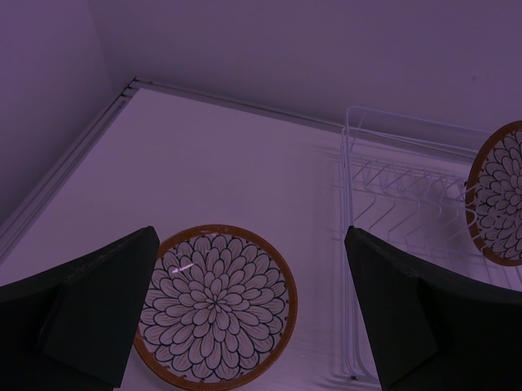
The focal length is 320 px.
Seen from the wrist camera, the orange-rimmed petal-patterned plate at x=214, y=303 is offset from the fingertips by 5.7 cm left.
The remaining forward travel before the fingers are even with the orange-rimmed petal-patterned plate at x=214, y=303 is 7.7 cm.
